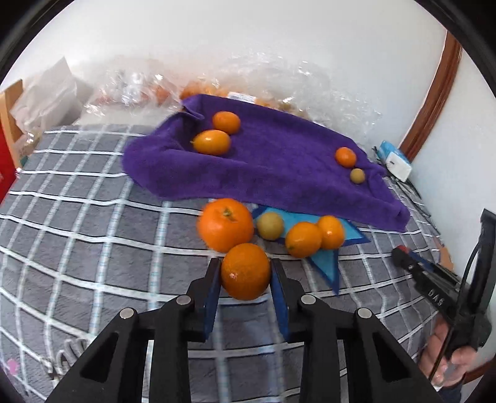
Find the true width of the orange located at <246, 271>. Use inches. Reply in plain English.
The real-world width of the orange located at <246, 271> is close to 1.1 in.
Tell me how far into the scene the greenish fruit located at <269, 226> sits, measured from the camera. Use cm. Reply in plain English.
From the viewpoint of this photo, the greenish fruit located at <269, 226> is 15.8 cm away.
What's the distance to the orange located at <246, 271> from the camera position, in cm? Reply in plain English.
Looking through the camera, the orange located at <246, 271> is about 10.1 cm away.
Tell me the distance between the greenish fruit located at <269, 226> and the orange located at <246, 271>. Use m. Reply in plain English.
As the crow flies, the greenish fruit located at <269, 226> to the orange located at <246, 271> is 0.065 m.
